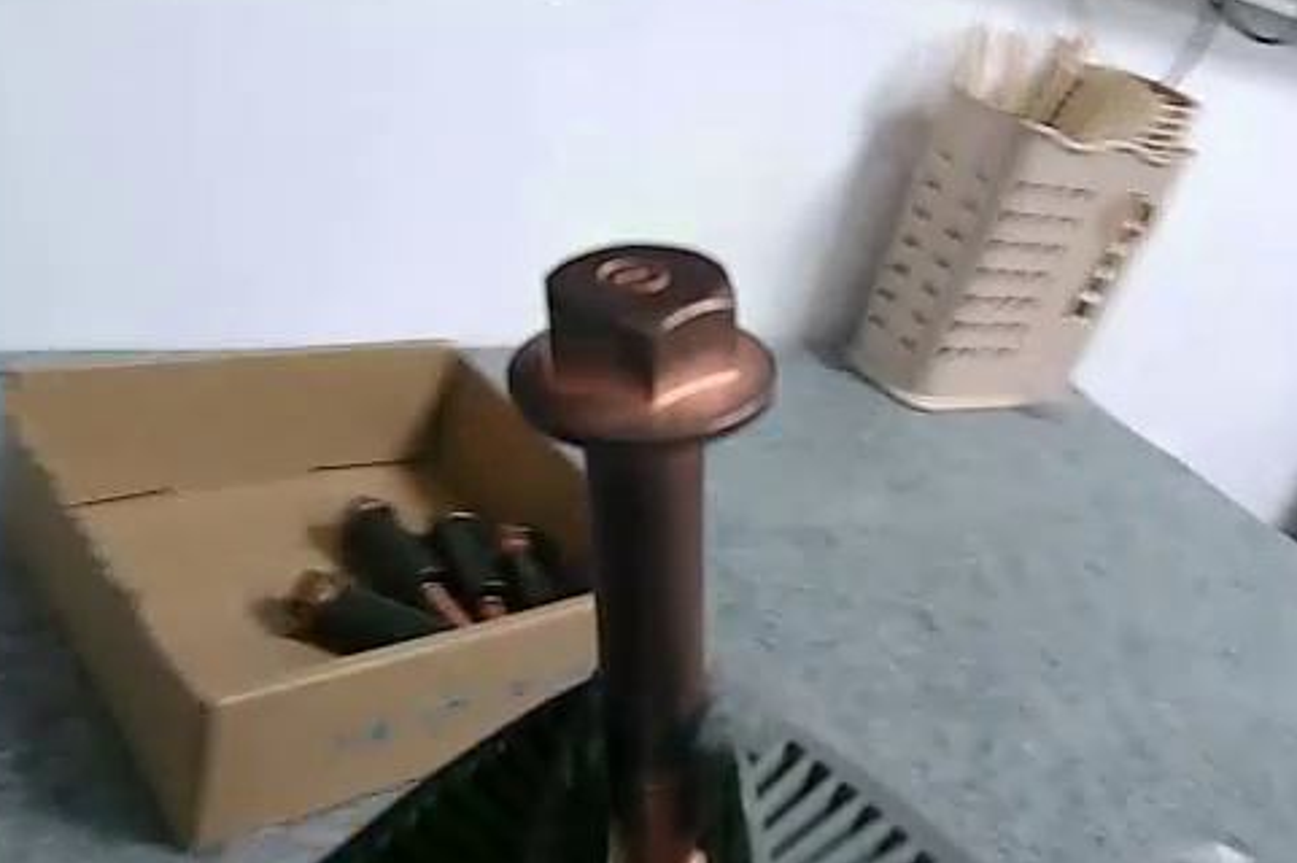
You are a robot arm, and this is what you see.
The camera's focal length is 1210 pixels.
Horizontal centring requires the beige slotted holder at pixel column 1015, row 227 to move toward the left.
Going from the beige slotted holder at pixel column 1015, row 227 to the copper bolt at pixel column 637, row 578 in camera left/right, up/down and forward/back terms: 0.168 metres left, 0.156 metres down and 0.512 metres back.
